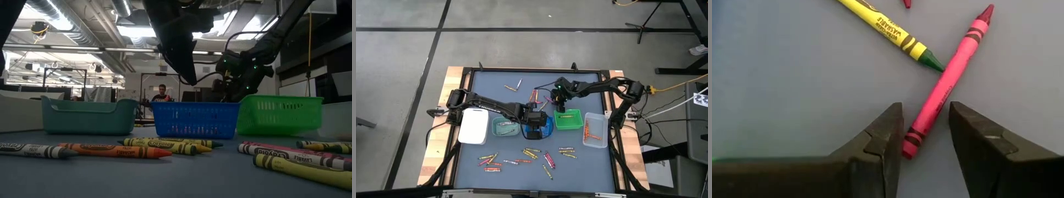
the pink crayon at (949,86) left or right of hand: right
